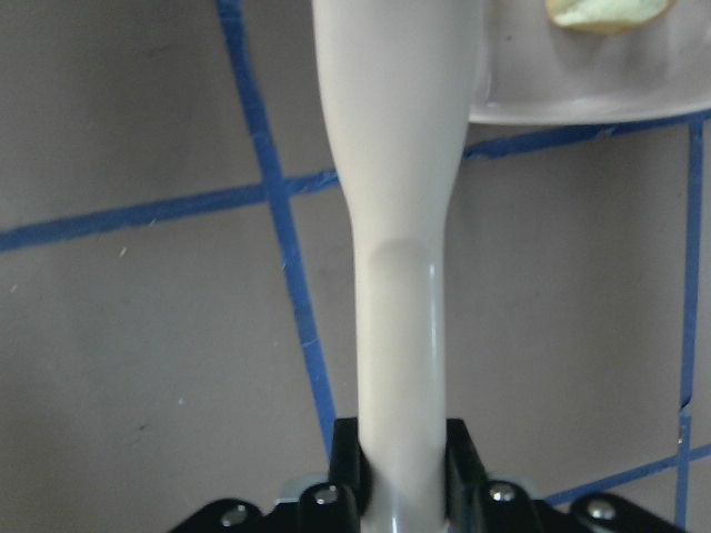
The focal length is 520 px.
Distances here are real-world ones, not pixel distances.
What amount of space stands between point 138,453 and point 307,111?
0.183m

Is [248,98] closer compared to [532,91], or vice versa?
[248,98]

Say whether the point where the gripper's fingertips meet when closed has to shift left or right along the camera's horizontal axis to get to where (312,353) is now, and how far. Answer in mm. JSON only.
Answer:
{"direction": "left", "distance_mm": 35}

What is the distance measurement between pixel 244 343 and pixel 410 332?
138 mm

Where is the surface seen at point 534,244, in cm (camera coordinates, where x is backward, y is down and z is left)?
(-27.3, -1.3, -9.3)

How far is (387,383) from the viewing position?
0.133 m

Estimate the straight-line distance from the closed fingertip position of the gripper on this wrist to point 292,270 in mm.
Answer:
112

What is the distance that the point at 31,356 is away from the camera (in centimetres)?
22.9

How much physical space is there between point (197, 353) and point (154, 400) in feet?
0.100

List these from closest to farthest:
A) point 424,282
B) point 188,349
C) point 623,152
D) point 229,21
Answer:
point 424,282 < point 229,21 < point 188,349 < point 623,152

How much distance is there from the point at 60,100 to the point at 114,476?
17.5 cm

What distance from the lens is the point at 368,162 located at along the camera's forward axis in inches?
4.99

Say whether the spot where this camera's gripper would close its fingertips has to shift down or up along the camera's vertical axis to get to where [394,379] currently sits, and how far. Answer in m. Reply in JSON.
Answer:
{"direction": "up", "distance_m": 0.029}

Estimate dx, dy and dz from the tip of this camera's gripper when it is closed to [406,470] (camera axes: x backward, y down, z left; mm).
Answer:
(28, -6, 0)

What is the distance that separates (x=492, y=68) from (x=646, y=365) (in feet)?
0.659

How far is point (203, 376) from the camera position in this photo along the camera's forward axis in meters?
0.250

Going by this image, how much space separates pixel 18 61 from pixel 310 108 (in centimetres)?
11.6

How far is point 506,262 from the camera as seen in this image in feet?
0.891

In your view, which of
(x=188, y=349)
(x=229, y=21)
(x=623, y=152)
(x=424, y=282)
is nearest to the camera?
(x=424, y=282)

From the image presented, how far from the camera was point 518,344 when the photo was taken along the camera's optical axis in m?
0.286

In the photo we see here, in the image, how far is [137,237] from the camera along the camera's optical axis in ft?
0.744

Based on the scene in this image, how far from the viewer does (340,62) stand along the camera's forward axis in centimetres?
12.3

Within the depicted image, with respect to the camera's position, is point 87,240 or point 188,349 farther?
point 188,349

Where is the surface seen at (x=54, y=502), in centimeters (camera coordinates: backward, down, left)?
(-24.7, 11.3, 14.6)

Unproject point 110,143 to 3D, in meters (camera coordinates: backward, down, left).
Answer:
(-0.215, -0.052, 0.104)

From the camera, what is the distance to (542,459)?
0.309 m

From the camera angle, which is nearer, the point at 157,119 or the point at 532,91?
the point at 157,119
